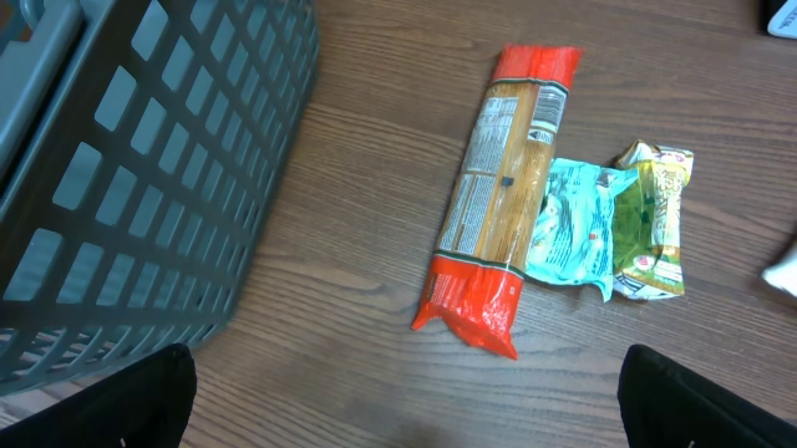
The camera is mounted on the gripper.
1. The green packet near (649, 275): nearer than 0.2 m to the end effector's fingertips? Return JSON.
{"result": false}
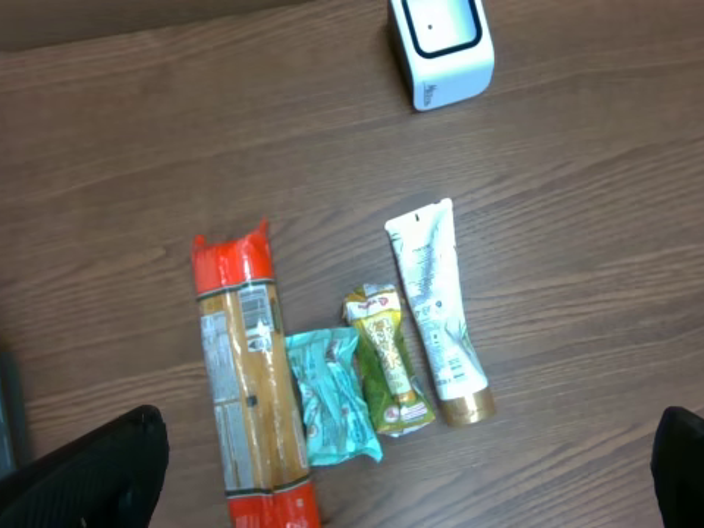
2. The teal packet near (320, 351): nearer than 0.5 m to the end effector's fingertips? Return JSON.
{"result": true}
